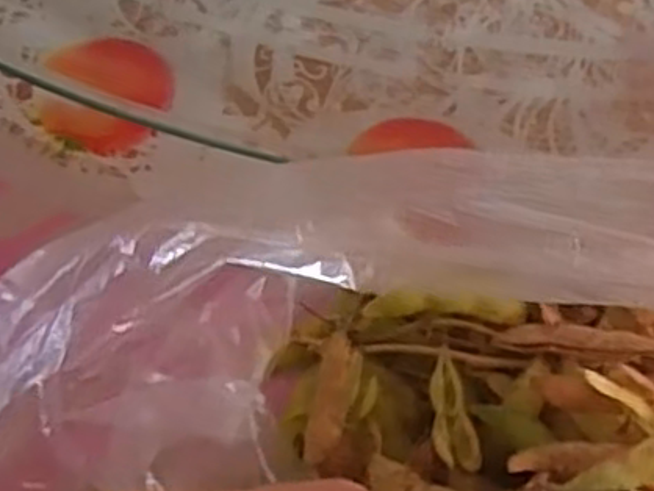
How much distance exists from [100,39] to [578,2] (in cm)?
16.6

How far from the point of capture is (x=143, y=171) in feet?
0.99

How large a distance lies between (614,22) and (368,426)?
17.0 cm

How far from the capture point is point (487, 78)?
30.3cm

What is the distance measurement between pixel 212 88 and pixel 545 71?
0.363 ft

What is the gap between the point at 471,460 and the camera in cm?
22.0

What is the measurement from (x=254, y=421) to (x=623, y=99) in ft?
0.52

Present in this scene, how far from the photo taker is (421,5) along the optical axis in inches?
12.61

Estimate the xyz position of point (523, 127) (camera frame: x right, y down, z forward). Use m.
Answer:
(0.063, -0.038, 0.293)

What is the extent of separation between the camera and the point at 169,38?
320 millimetres

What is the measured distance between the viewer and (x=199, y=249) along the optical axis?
176mm

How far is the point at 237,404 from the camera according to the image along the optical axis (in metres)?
0.23

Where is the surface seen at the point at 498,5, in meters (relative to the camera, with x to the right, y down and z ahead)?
(0.060, -0.084, 0.318)

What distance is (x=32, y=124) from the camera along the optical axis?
0.31 m

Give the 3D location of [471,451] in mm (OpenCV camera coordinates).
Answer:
(34, 47, 220)

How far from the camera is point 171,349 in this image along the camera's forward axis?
0.807 ft
